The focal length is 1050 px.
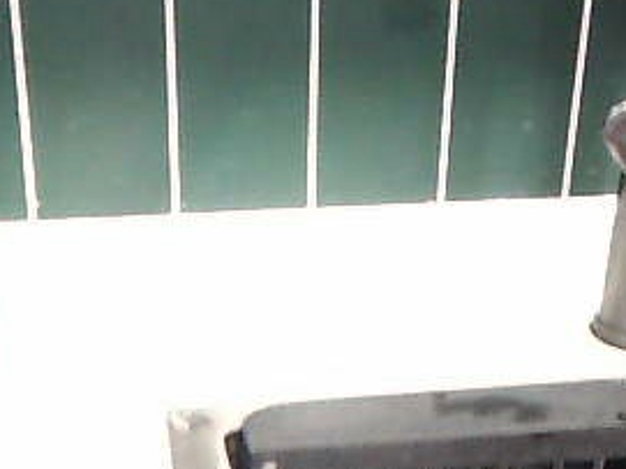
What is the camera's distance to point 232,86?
563 mm

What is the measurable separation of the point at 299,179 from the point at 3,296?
0.175 m

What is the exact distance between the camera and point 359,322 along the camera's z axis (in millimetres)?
590

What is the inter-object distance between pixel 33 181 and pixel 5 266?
0.160ft

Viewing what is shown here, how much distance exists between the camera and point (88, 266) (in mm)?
570

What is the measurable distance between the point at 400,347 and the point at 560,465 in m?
0.111

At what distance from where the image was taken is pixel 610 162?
0.626 metres

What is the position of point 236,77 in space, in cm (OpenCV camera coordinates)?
(-4.1, -8.4, 56.2)

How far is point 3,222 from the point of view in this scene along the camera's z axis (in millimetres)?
561

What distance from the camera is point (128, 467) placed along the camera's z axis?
444mm

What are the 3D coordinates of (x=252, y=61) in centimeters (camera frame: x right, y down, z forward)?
(-3.2, -9.3, 56.1)

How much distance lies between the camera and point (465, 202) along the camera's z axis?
2.018 feet

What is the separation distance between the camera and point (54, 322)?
1.883 feet

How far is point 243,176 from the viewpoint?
1.910ft

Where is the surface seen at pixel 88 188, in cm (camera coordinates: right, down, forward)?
(-12.1, -2.5, 56.5)

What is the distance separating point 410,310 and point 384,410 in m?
0.127

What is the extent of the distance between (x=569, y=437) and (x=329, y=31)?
244mm

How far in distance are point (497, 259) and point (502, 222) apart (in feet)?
0.075
